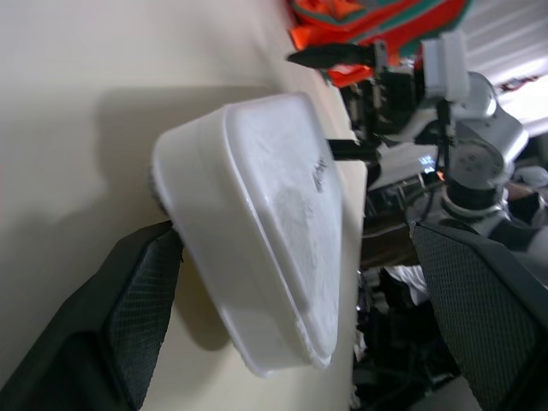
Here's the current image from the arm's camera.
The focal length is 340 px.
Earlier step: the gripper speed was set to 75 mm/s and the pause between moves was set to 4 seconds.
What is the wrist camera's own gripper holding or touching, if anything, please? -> Nothing that can be seen.
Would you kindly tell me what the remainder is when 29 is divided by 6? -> The remainder is 5.
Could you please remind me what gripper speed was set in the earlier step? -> 75 mm/s
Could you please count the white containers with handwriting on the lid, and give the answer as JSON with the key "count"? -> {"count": 1}
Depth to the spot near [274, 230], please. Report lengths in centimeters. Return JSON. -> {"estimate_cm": 8.4}
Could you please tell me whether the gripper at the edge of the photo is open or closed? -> It is open.
